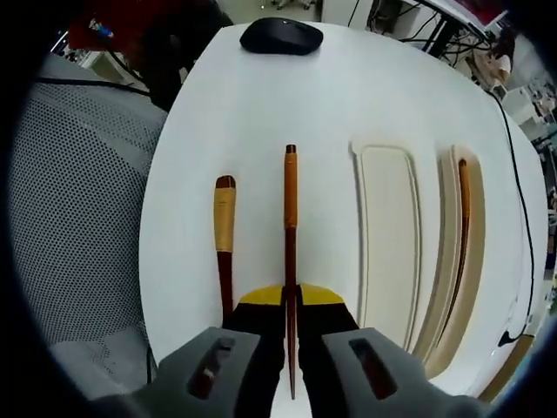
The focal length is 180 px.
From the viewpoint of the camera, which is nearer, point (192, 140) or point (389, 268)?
point (389, 268)

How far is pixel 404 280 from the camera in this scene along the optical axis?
0.12 metres

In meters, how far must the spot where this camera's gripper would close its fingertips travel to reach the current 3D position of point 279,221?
0.05

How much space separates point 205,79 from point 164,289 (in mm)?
217

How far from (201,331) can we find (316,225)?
131 mm

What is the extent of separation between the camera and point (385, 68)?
0.15 m

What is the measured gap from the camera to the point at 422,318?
0.11 metres

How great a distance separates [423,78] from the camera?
15.3 centimetres

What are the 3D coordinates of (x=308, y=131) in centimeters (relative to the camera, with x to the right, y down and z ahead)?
(1.6, -5.8, 14.0)

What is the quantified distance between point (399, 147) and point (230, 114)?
15.2 cm

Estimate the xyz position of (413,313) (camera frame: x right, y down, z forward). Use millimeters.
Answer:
(108, 96, 110)

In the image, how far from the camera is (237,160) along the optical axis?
137mm

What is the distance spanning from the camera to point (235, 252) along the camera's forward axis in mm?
125

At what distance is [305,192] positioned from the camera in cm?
13.1

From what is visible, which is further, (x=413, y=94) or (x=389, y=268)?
(x=413, y=94)

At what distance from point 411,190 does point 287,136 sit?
0.365 feet

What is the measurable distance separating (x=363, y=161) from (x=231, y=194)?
10.2 cm

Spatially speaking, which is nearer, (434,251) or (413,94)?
(434,251)

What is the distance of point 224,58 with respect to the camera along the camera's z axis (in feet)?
0.54

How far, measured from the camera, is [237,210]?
131mm

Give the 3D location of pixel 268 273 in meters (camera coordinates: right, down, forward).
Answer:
(-0.014, 0.049, 0.122)

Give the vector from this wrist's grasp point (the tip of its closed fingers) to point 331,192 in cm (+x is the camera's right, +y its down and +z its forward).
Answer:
(2.0, -6.3, 0.3)

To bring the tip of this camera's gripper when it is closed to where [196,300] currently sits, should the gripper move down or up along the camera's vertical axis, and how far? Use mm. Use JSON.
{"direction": "down", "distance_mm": 22}

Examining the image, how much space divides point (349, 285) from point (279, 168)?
10.0 cm

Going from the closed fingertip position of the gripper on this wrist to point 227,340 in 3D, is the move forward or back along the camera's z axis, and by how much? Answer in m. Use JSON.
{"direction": "back", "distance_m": 0.074}
